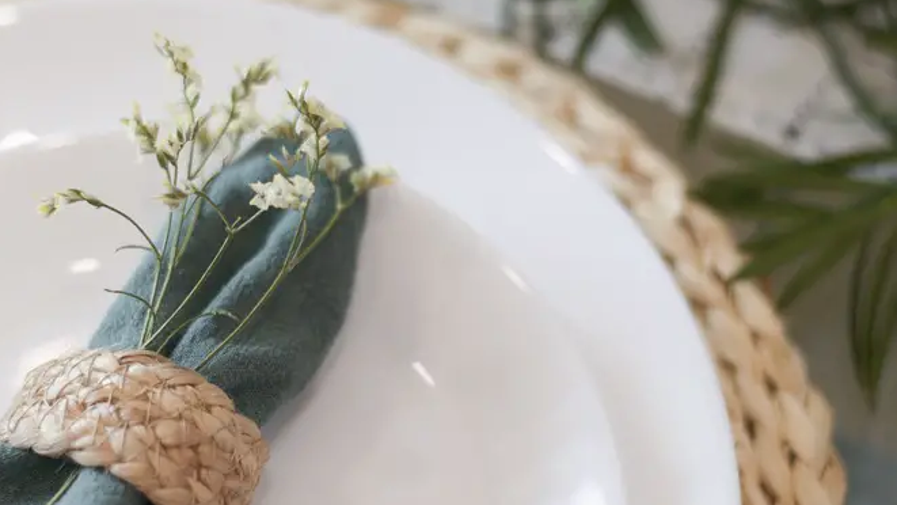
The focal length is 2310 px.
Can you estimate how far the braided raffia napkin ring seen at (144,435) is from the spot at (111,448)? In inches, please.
roughly 0.3 inches

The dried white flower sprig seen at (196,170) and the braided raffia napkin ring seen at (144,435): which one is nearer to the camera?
the braided raffia napkin ring

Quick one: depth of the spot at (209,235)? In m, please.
roughly 0.508 metres

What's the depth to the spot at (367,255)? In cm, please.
roughly 52.5 centimetres

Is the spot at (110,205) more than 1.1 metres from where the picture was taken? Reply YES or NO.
NO

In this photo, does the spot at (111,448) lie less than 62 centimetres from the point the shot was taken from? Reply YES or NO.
YES

